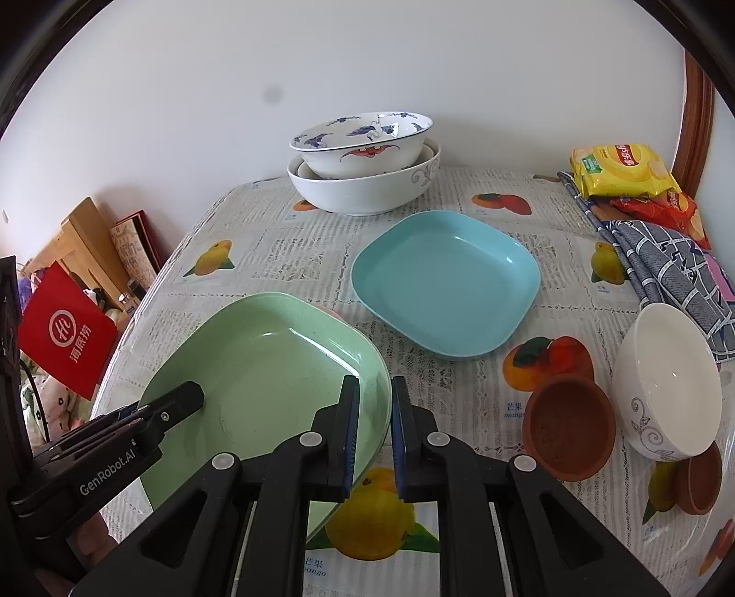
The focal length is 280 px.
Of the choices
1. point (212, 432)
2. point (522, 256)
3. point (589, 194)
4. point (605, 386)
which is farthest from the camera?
point (589, 194)

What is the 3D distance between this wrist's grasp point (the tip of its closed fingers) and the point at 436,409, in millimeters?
75

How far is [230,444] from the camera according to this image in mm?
140

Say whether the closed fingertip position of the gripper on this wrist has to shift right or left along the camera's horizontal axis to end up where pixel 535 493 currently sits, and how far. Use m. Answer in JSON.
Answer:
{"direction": "right", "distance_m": 0.039}

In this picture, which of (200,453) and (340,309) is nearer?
(200,453)

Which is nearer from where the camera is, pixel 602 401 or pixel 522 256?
pixel 602 401

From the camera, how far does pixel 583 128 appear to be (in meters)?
0.311

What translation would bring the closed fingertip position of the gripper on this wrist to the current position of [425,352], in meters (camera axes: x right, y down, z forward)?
(0.039, -0.008, 0.082)

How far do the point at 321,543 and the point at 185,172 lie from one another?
2.161 ft

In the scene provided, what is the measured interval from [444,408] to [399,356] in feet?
0.173

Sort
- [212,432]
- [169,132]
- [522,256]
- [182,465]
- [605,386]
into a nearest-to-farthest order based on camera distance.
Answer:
[182,465] → [212,432] → [605,386] → [522,256] → [169,132]

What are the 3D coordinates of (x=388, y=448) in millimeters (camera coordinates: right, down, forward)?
(10, 88, 171)

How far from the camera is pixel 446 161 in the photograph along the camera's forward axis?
0.420 m

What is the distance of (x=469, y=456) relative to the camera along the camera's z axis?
0.222 feet

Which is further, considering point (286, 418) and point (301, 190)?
point (301, 190)

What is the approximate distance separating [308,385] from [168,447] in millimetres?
100

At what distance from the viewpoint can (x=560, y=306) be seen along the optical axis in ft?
0.720

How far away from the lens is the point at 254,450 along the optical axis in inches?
5.32

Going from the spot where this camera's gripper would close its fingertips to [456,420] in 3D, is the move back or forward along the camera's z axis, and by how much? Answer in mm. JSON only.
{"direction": "forward", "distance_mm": 47}

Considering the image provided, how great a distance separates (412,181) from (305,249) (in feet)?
0.458

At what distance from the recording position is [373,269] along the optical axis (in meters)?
0.252

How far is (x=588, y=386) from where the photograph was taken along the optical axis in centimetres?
14.4

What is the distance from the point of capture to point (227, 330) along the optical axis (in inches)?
6.83

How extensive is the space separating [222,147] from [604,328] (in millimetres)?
641

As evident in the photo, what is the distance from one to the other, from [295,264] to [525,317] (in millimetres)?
233

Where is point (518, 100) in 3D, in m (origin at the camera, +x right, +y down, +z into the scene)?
(0.233, -0.341, 0.312)

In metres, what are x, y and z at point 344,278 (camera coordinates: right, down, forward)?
(-0.028, -0.034, 0.270)
